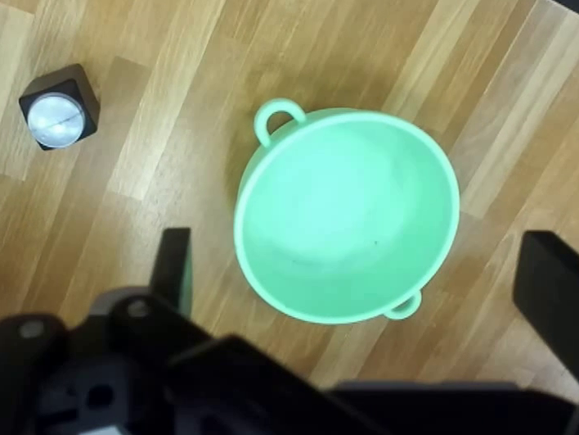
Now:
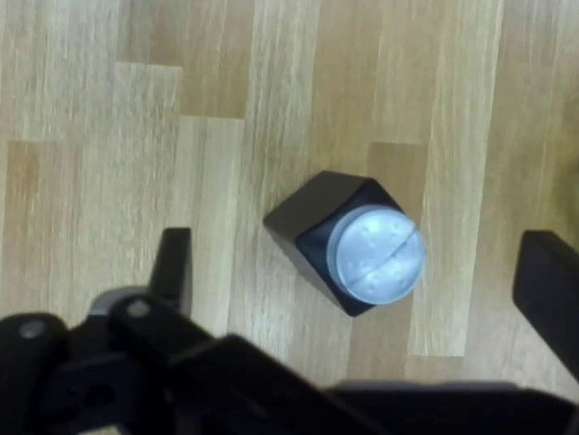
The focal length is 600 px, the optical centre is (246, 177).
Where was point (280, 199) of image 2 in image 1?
[45, 72]
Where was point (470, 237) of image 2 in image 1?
[166, 133]
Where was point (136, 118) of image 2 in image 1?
out of view
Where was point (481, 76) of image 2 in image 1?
[199, 37]
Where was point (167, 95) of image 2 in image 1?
out of view
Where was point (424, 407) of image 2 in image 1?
on the gripper
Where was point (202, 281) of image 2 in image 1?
out of view
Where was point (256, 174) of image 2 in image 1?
[34, 52]
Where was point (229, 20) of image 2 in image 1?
out of view
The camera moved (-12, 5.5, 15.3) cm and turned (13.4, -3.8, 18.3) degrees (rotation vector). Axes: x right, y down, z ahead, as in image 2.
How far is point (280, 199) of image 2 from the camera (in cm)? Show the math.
Match in image 1: (45, 72)
Lens distortion: small
Corrected for the turn = (45, 72) rotated by (-13.4, 3.8, -18.3) degrees = (88, 272)
Disparity in x = 88 - 280 = -192 px
Pixels from centre = 88 - 246 = -158 px
Depth = (focal length * move right - pixels from centre * move ahead) / disparity = (600 * (-12) - (-158) * 15.3) / (-192) = (-7200 - (-2417.4)) / (-192) = -4782.6 / (-192) = 24.9 cm
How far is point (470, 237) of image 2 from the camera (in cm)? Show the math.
Match in image 1: (166, 133)
Lens distortion: small
Corrected for the turn = (166, 133) rotated by (-13.4, 3.8, -18.3) degrees = (217, 293)
Disparity in x = 217 - 470 = -253 px
Pixels from centre = 217 - 246 = -29 px
Depth = (focal length * move right - pixels from centre * move ahead) / disparity = (600 * (-12) - (-29) * 15.3) / (-253) = (-7200 - (-443.7)) / (-253) = -6756.3 / (-253) = 26.7 cm
